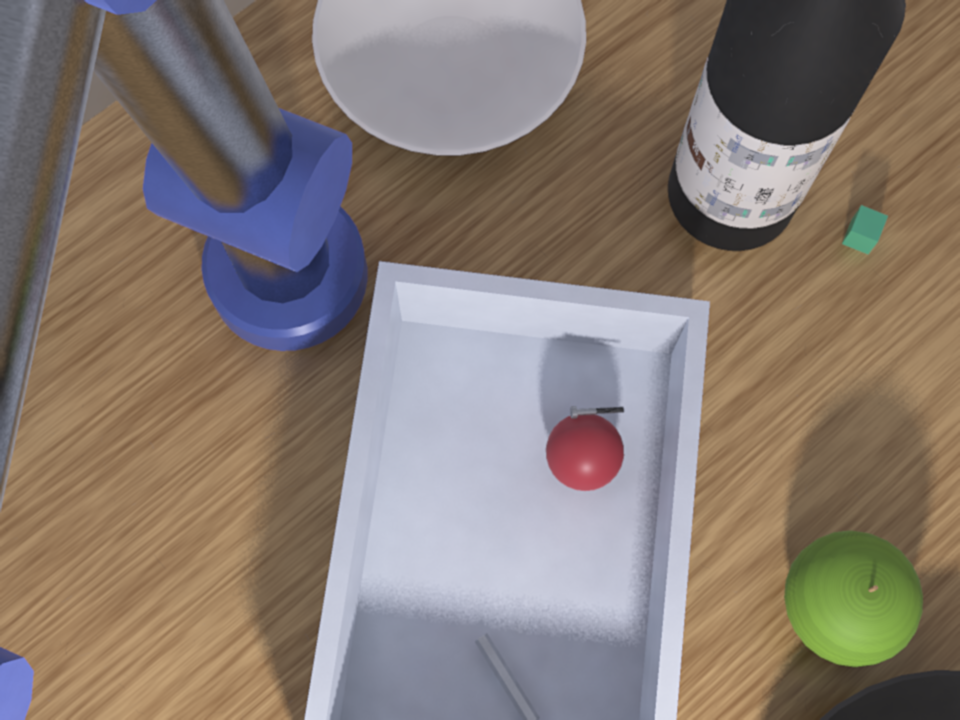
<question>please estimate depth for the ball @ (585, 452)
Options: 23.3 centimetres | 42.5 centimetres | 77.3 centimetres | 140.6 centimetres</question>
<answer>77.3 centimetres</answer>
<question>The block @ (865, 229) is how far from the camera?
Options: 84.7 centimetres | 52.7 centimetres</question>
<answer>84.7 centimetres</answer>
<question>Compute the depth difference, the bowl @ (449, 67) minus point (5, 6).
Options: 35.0 centimetres | 51.2 centimetres</question>
<answer>51.2 centimetres</answer>
<question>Estimate depth: the bolt @ (594, 411).
Options: 367.9 centimetres | 78.6 centimetres | 170.0 centimetres | 796.2 centimetres</question>
<answer>78.6 centimetres</answer>
